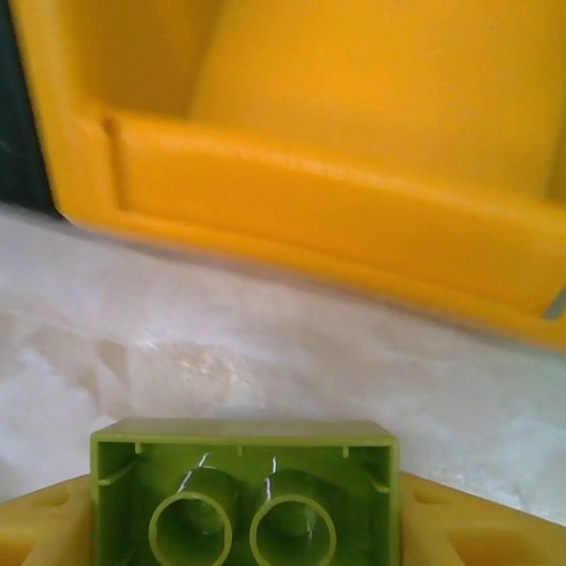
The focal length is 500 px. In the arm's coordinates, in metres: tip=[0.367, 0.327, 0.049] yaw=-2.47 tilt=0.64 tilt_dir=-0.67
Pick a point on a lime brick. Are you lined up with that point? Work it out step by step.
Lime brick: at (244, 504)
Going straight down, the gripper lands at: (235, 500)
Offset right in the picture ~ 0.003 m
Offset up in the picture ~ 0.002 m
Picture right, in the arm's axes = (cos(yaw), sin(yaw)) = (cos(-2.47), sin(-2.47)) = (-0.783, -0.622)
Picture up, in the arm's axes = (-sin(yaw), cos(yaw)) = (0.622, -0.783)
Move = offset right * picture right + offset up * picture up = 0.003 * (-0.783, -0.622) + 0.002 * (0.622, -0.783) = (-0.001, -0.003) m
New position = tip + move = (0.367, 0.327) + (-0.001, -0.003) = (0.366, 0.324) m
Length of the move = sqrt((-0.001)**2 + (-0.003)**2) = 0.003 m
Lined up (within 0.02 m)? 0.003 < 0.02, so yes
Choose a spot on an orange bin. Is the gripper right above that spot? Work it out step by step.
Orange bin: at (334, 230)
Going straight down, the gripper lands at: (235, 500)
Offset right in the picture ~ 0.020 m
Offset up in the picture ~ 0.051 m
Picture right, in the arm's axes = (cos(yaw), sin(yaw)) = (cos(-2.47), sin(-2.47)) = (-0.783, -0.622)
Picture up, in the arm's axes = (-sin(yaw), cos(yaw)) = (0.622, -0.783)
Move = offset right * picture right + offset up * picture up = 0.020 * (-0.783, -0.622) + 0.051 * (0.622, -0.783) = (0.016, -0.052) m
New position = tip + move = (0.367, 0.327) + (0.016, -0.052) = (0.383, 0.275) m
Length of the move = sqrt(0.016**2 + (-0.052)**2) = 0.054 m
Lined up (within 0.02 m)? 0.054 >= 0.02, so no
